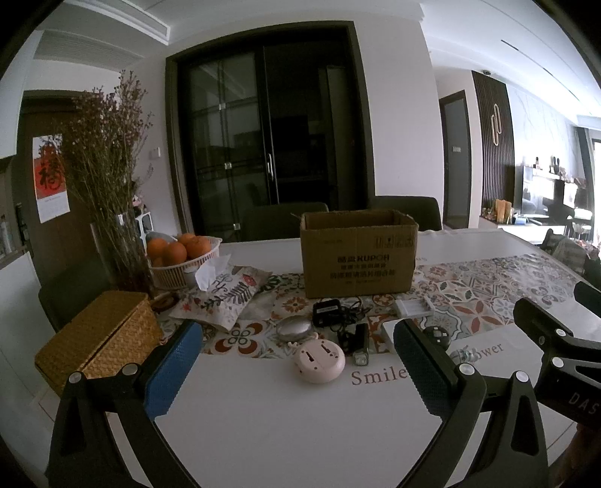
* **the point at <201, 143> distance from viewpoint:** 160 centimetres
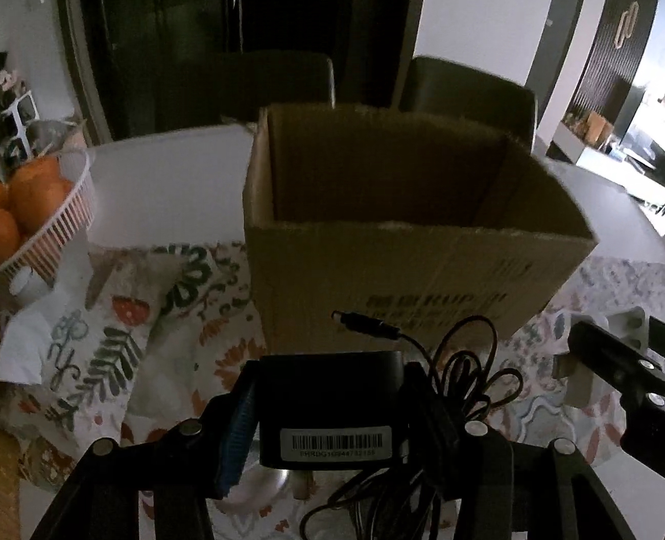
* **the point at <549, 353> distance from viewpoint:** 27 centimetres
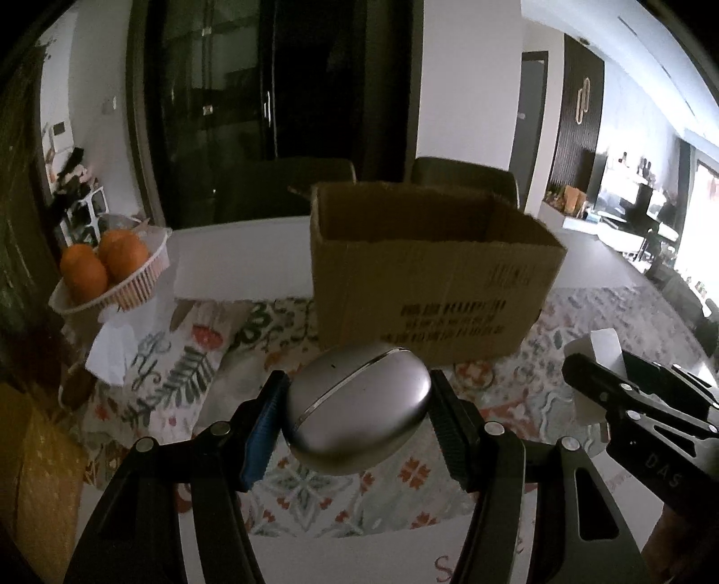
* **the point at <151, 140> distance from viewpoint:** 102 centimetres
